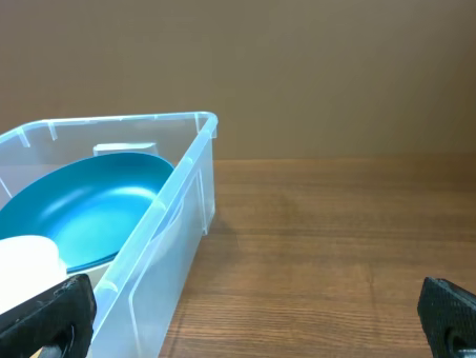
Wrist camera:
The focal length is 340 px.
What's the remaining forward stroke to the light blue bowl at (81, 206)?
Answer: approximately 30.3 cm
is the light blue bowl more right than the gripper fingers
Return a boolean.
Answer: false
